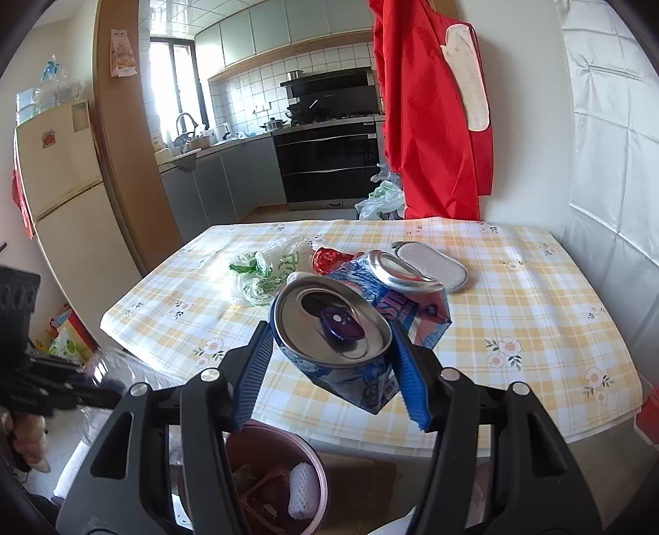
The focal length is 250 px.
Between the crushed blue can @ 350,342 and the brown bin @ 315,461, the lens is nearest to the crushed blue can.
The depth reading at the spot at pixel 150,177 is 112.4 cm.
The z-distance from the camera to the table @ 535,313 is 32.8 cm.
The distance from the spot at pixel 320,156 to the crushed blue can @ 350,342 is 215.9 cm.
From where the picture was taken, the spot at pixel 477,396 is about 6.2 cm away.
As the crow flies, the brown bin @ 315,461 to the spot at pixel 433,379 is 35.4 cm.
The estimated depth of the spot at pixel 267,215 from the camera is 230.8 cm.
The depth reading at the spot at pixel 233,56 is 181.1 cm.
